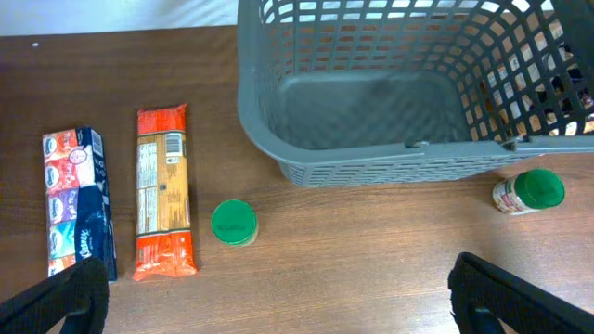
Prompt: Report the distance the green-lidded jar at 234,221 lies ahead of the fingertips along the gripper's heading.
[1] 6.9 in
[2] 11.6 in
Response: 2

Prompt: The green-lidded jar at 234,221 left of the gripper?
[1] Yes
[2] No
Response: 1

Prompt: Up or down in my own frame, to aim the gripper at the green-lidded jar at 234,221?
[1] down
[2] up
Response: 1

